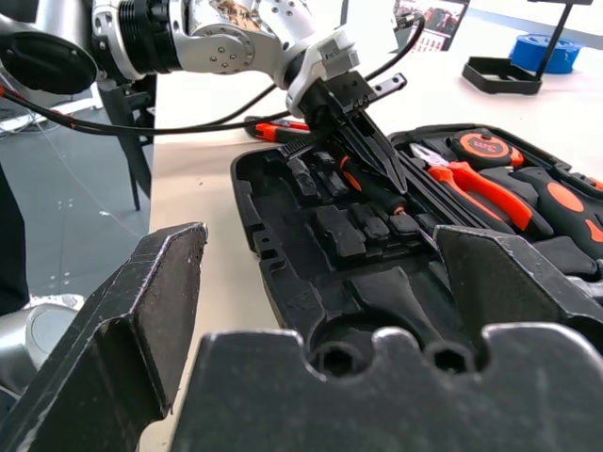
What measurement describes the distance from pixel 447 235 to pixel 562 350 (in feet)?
0.172

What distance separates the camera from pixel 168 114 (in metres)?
0.457

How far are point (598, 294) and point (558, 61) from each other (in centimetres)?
62.2

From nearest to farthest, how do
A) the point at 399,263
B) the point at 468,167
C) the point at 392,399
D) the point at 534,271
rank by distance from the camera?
1. the point at 392,399
2. the point at 534,271
3. the point at 399,263
4. the point at 468,167

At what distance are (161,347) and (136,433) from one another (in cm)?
1.5

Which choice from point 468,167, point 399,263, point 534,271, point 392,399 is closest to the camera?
point 392,399

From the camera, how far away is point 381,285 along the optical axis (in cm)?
21.6

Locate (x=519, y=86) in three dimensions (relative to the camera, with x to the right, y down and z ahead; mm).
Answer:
(346, -215, 570)

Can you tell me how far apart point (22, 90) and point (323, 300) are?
0.973ft

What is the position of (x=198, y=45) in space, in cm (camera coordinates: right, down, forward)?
(-7.7, -14.1, 29.1)

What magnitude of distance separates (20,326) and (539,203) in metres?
0.456

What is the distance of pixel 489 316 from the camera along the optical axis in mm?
79

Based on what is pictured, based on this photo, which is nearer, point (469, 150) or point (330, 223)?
point (330, 223)

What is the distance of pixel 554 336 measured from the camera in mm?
49

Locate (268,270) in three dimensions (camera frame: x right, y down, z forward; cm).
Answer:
(-1.7, 2.7, 22.1)

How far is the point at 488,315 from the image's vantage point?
0.258 ft

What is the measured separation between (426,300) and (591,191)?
19.0 cm

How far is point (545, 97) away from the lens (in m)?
0.580

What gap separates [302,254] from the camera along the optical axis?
25.8 cm

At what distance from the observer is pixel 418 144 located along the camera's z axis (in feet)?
1.218

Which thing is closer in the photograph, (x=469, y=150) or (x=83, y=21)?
(x=83, y=21)

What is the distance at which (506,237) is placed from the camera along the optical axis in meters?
0.077

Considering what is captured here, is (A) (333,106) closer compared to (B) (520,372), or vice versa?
(B) (520,372)
